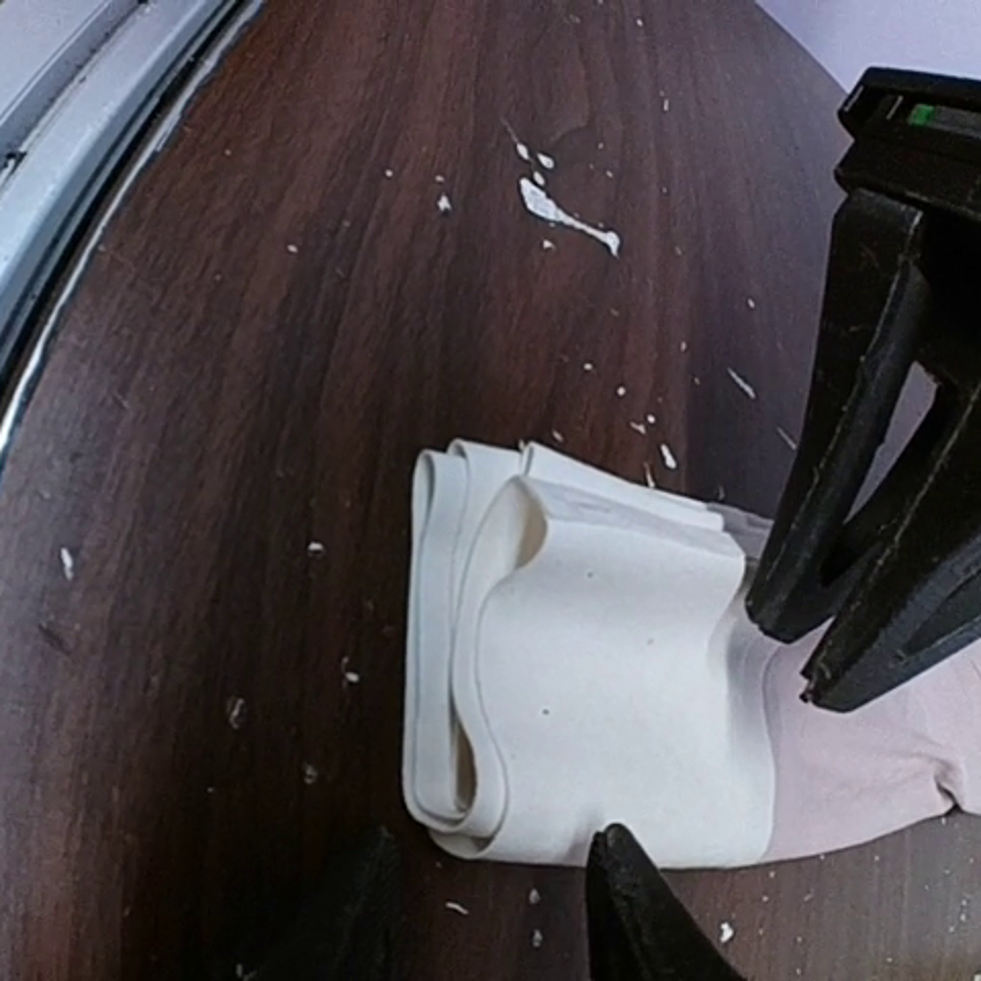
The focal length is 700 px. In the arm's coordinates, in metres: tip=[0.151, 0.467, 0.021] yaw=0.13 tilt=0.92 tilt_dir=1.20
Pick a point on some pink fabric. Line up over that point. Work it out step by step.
Pink fabric: pixel (883, 767)
Going straight down, the gripper lands at: (475, 855)
Offset right in the picture ≈ 0.138 m
Offset up in the picture ≈ 0.000 m
Picture right, in the arm's axes = (cos(yaw), sin(yaw)) = (cos(0.13), sin(0.13)) = (0.992, 0.130)
Picture up, in the arm's axes = (-sin(yaw), cos(yaw)) = (-0.130, 0.992)
Move = offset right × picture right + offset up × picture up = 0.138 × (0.992, 0.130) + 0.000 × (-0.130, 0.992) = (0.137, 0.018) m
Goal = tip + move = (0.151, 0.467) + (0.137, 0.018) = (0.288, 0.485) m
Distance to move = √(0.137² + 0.018²) = 0.138 m
Lined up to begin with (within 0.02 m)? 0.138 ≥ 0.02, so no
